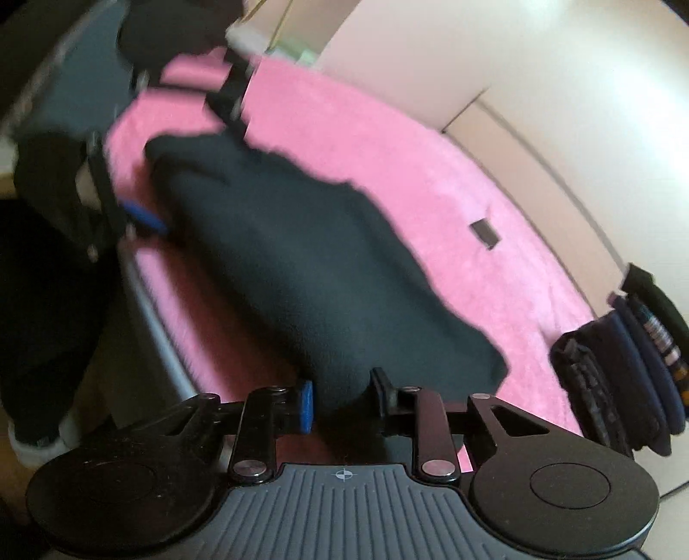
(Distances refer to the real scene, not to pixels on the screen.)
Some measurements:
What's the length of the vector from pixel (591, 103) to pixel (225, 264)? Use a full sentence. A straight line from pixel (591, 103) to pixel (225, 264) would be 2.19 m long.
Quick one: depth of pixel (575, 138)? Use a full sentence. Along the camera's viewing axis, pixel (575, 138) is 1.37 m out.
Which one is closer up, pixel (400, 54) or pixel (591, 103)? Use a full sentence. Looking at pixel (400, 54) and pixel (591, 103), the camera sits closer to pixel (400, 54).
depth check: pixel (498, 75) vs pixel (225, 264), which is farther
Use a full sentence. Between pixel (498, 75) and pixel (225, 264), the object deeper in the scene is pixel (498, 75).
Depth-wise, which is further back, pixel (433, 64) or pixel (600, 183)? Use a full sentence. Of pixel (433, 64) and pixel (600, 183), the more remote from the camera is pixel (600, 183).
